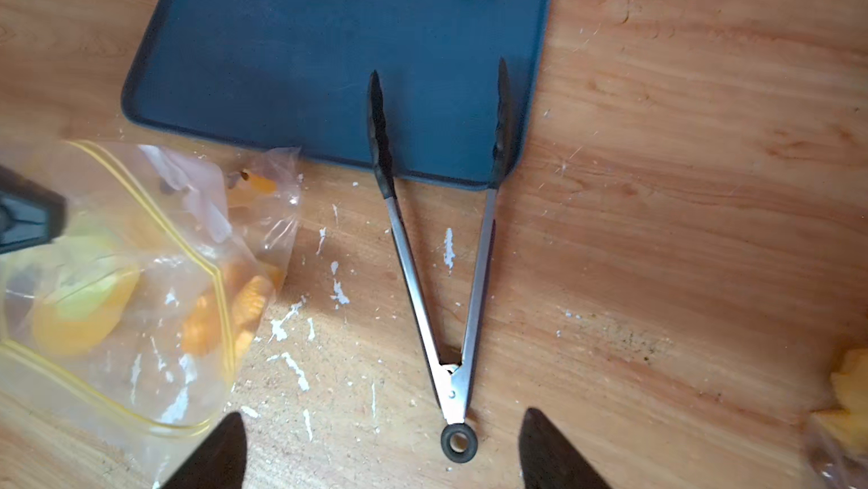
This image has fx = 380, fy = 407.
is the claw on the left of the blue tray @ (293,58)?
Nope.

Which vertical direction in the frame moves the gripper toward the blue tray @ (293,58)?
up

